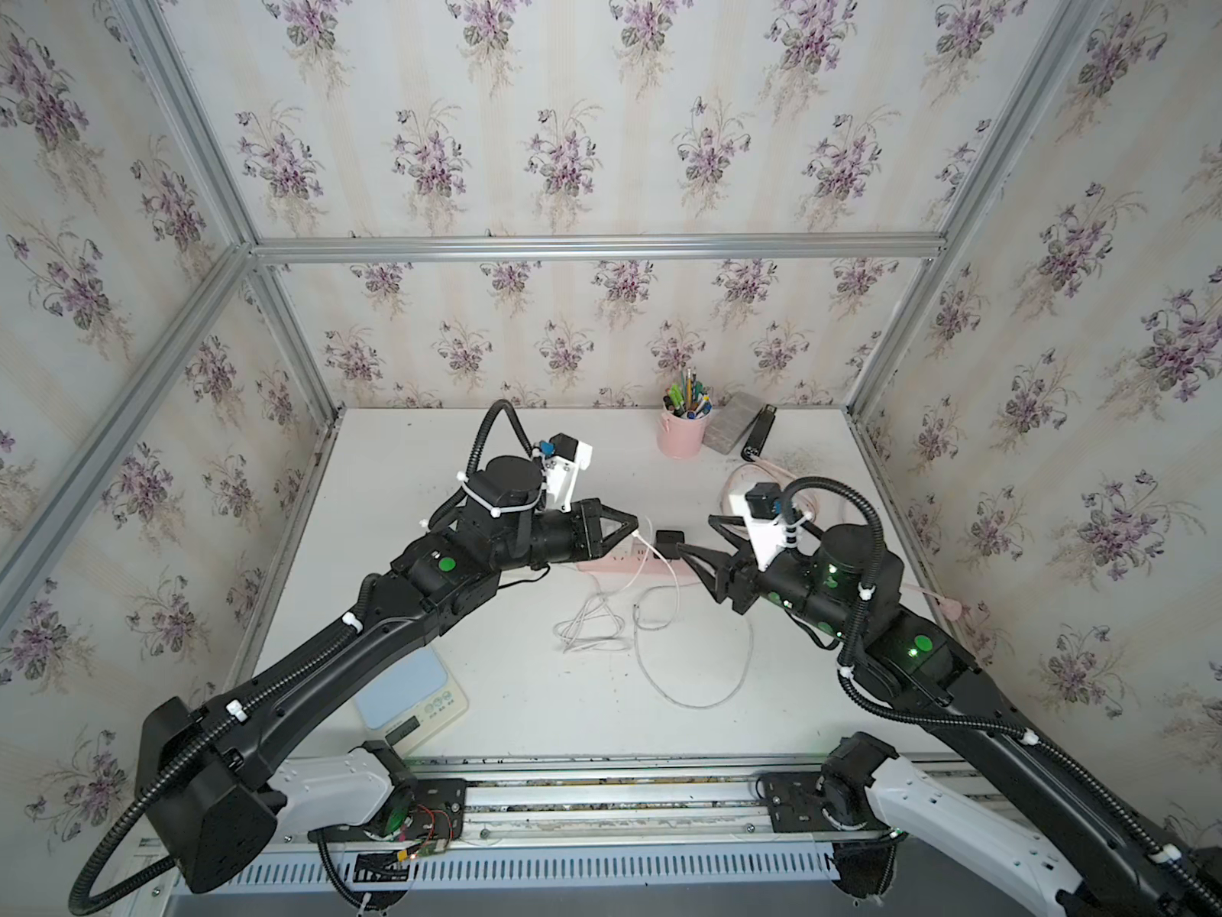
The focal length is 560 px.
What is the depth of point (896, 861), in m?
0.71
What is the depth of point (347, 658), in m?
0.45
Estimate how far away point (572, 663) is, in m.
0.87
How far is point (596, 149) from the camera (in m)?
0.88
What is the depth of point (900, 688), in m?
0.50
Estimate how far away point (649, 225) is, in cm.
97.2
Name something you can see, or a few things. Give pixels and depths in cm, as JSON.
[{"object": "pink metal pen bucket", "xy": [680, 438], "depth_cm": 111.4}, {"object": "aluminium enclosure frame", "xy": [253, 255], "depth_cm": 93.1}, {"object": "black stapler", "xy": [763, 422], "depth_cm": 118.8}]
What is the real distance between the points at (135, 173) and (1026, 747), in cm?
114.8
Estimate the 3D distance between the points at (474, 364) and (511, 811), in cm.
80.4
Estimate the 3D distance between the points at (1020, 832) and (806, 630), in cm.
24.8
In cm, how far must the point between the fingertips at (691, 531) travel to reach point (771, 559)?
11.1
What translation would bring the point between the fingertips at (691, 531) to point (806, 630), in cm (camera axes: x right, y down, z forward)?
10.8, 9.8, -8.1
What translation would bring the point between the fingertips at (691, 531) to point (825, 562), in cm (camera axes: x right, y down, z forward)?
9.1, 0.8, -16.7
